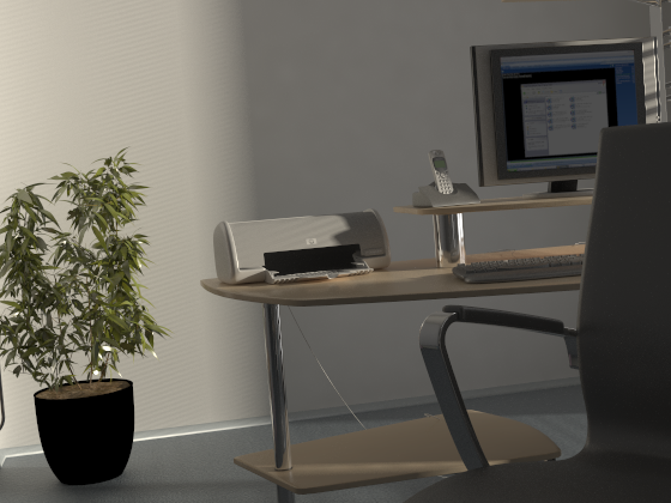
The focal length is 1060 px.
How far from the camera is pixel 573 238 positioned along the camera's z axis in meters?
4.56

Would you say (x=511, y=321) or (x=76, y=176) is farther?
(x=76, y=176)

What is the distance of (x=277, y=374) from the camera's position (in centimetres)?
261

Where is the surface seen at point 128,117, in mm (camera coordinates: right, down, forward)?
(-800, -521, 4202)

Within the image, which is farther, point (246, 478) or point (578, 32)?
point (578, 32)

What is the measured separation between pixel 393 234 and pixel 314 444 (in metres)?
1.70

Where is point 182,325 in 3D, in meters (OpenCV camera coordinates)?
(-0.60, 0.29, 4.29)

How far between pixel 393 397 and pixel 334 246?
5.68 ft

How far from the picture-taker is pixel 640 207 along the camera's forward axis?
1.75 meters

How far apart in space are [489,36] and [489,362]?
139cm

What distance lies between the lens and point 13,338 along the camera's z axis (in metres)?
3.59

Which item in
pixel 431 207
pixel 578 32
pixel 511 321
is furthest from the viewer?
pixel 578 32

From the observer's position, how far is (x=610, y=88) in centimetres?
282

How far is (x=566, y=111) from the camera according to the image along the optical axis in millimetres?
2814

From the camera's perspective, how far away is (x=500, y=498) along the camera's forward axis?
143 cm

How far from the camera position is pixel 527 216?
452cm

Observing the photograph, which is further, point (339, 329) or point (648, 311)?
point (339, 329)

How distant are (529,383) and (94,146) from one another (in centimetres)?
205

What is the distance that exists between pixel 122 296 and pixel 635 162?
2.42 metres

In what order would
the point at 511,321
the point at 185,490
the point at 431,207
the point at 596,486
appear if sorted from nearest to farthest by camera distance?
the point at 596,486, the point at 511,321, the point at 431,207, the point at 185,490

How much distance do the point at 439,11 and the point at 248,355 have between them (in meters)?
1.62

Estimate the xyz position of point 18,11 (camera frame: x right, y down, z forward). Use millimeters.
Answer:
(-1193, -909, 4106)

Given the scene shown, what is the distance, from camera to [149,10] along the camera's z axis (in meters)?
4.19
